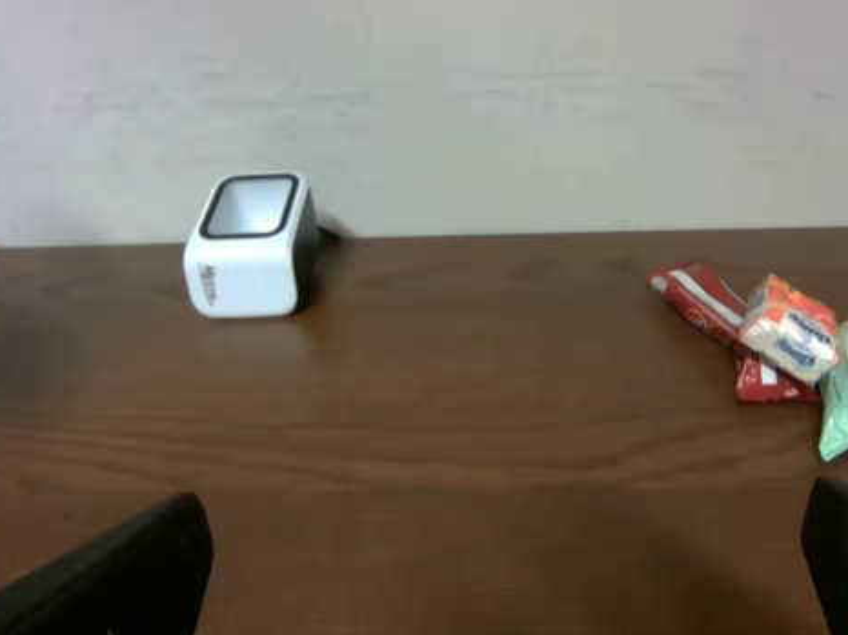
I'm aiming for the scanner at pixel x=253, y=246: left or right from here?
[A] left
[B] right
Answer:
[A] left
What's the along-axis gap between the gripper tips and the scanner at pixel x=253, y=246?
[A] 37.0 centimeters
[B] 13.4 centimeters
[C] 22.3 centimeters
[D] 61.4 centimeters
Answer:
[A] 37.0 centimeters
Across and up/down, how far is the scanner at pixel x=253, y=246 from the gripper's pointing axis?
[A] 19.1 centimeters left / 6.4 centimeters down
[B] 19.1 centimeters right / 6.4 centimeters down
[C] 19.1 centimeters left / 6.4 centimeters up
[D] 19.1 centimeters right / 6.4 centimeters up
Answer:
[A] 19.1 centimeters left / 6.4 centimeters down
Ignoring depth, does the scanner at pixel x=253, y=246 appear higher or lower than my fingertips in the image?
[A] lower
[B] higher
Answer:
[B] higher
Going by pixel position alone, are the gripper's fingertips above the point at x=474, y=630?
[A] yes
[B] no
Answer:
[A] yes
